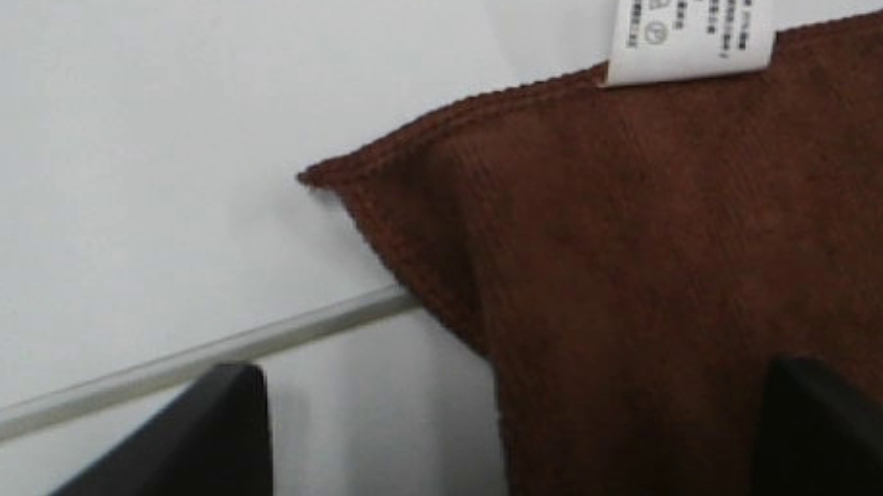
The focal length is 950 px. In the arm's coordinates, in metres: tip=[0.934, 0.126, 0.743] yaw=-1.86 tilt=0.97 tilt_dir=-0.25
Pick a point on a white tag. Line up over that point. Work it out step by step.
White tag: at (688, 0)
Going straight down, the gripper lands at: (512, 458)
Offset right in the image ≈ 0.030 m
Offset up in the image ≈ 0.075 m
Image right, in the arm's axes = (cos(yaw), sin(yaw)) = (cos(-1.86), sin(-1.86)) = (-0.285, -0.958)
Image up, in the arm's axes = (-sin(yaw), cos(yaw)) = (0.958, -0.285)
Move = offset right * image right + offset up * image up = 0.030 * (-0.285, -0.958) + 0.075 * (0.958, -0.285) = (0.063, -0.050) m
Target = tip + move = (0.934, 0.126) + (0.063, -0.050) = (0.997, 0.076) m
Length of the move = sqrt(0.063^2 + (-0.050)^2) = 0.080 m
Lined up before moving (within 0.02 m)? 0.080 >= 0.02, so no
